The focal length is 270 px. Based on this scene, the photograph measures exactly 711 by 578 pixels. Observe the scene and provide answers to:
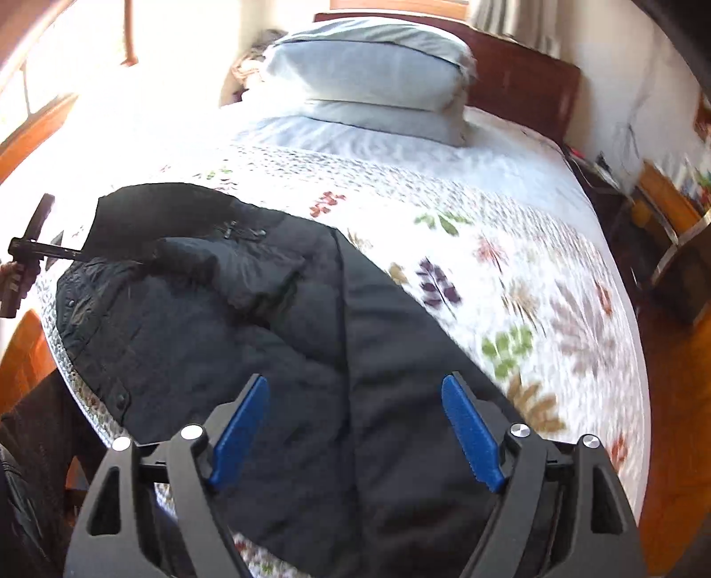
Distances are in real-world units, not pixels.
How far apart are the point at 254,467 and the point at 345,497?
0.305 feet

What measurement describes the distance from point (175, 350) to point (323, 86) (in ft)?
3.036

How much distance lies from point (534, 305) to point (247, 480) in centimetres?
45.0

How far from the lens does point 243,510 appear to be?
19.3 centimetres

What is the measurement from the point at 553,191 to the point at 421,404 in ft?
2.680

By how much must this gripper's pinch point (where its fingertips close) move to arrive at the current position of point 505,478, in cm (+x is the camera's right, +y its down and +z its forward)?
(4.1, 1.3, -7.2)

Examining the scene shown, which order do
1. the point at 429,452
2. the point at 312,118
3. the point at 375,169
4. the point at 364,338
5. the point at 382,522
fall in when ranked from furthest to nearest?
the point at 312,118
the point at 375,169
the point at 364,338
the point at 429,452
the point at 382,522

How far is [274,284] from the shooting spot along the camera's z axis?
35.0 cm

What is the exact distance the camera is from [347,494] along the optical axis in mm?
207

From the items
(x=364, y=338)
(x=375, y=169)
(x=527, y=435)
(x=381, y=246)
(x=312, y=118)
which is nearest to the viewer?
(x=527, y=435)

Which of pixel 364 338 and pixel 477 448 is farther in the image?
pixel 364 338

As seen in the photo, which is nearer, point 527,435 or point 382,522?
point 527,435

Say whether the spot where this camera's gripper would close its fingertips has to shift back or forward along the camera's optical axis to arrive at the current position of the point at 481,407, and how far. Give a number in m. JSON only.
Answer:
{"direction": "back", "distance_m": 0.040}

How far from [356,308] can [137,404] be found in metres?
0.312

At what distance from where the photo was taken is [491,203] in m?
0.544

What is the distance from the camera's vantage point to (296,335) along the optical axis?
31.6 centimetres

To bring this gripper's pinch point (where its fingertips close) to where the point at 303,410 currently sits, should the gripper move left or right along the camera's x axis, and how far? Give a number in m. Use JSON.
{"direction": "left", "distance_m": 0.055}

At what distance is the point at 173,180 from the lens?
0.598 metres

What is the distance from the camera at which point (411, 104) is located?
0.706 m

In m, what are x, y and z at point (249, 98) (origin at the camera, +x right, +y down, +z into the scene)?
(-0.535, -1.019, 1.003)

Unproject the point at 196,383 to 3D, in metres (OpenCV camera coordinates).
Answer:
(-0.188, 0.094, 0.269)

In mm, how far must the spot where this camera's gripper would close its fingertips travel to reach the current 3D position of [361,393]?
143

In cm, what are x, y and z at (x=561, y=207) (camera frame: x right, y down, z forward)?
(59.4, -27.6, 59.0)

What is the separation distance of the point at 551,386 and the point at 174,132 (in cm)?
152.0

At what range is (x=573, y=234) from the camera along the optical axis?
50.7 centimetres

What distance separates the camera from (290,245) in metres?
0.412

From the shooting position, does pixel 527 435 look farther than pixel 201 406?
No
